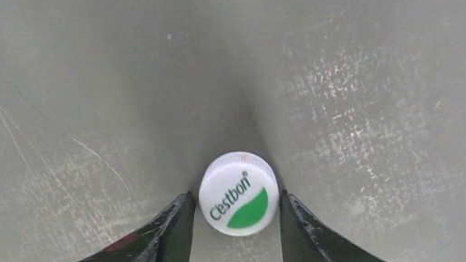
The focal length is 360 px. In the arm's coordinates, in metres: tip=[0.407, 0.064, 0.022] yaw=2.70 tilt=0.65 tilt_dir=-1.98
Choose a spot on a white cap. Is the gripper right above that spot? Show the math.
White cap: at (238, 193)
Spot straight below the gripper: (237, 200)
Error right in the picture ≈ 0.001 m
Error up in the picture ≈ 0.006 m
Picture right, in the arm's axes = (cos(yaw), sin(yaw)) = (cos(2.70), sin(2.70)) = (-0.904, 0.427)
Picture up, in the arm's axes = (-sin(yaw), cos(yaw)) = (-0.427, -0.904)
Move = error right × picture right + error up × picture up = 0.001 × (-0.904, 0.427) + 0.006 × (-0.427, -0.904) = (-0.003, -0.005) m
Target = tip + move = (0.407, 0.064) + (-0.003, -0.005) = (0.404, 0.059) m
Distance to move = √((-0.003)² + (-0.005)²) = 0.006 m
Lined up (within 0.02 m)? 0.006 < 0.02, so yes
